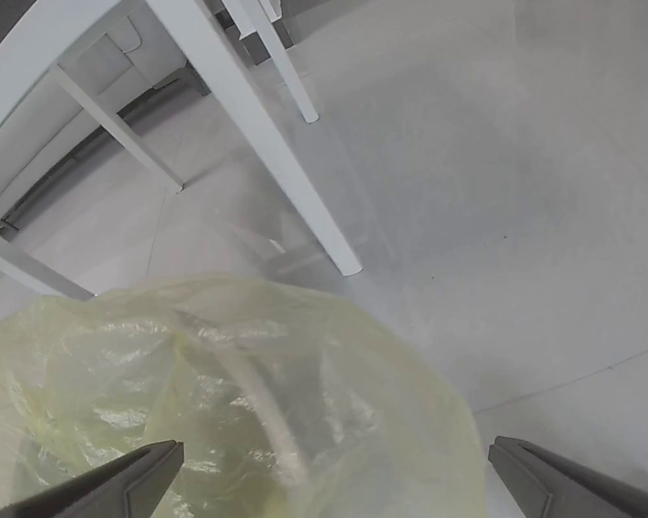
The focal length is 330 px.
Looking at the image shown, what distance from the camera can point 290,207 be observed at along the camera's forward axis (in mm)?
536

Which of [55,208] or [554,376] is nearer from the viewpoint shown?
[554,376]

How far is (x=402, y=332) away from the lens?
353 millimetres

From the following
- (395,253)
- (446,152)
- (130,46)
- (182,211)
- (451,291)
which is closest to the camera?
(451,291)

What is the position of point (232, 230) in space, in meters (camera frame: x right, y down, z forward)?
(-0.156, -0.050, 0.563)

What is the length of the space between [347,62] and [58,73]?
0.61 metres

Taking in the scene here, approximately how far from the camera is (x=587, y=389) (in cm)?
24.4

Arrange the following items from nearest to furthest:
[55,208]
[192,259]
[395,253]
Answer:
[395,253]
[192,259]
[55,208]

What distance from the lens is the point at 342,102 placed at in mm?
648

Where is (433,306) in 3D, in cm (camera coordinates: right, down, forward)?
(12.0, 5.1, 35.4)

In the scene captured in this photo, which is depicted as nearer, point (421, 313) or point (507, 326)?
point (507, 326)

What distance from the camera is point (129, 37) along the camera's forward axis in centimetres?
75.5

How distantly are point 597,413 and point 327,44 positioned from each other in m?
0.99

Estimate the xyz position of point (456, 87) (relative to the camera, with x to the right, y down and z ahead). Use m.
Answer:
(0.235, -0.309, 0.541)

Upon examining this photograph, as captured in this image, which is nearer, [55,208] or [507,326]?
[507,326]

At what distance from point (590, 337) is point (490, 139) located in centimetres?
31.0

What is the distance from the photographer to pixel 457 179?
1.419ft

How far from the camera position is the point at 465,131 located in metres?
0.47

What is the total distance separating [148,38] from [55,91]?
1.192ft

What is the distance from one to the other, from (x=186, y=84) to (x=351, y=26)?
0.69 m

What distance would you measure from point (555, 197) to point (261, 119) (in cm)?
35.2

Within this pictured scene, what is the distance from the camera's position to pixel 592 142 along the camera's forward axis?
37.5 cm

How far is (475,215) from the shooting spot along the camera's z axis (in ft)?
1.29
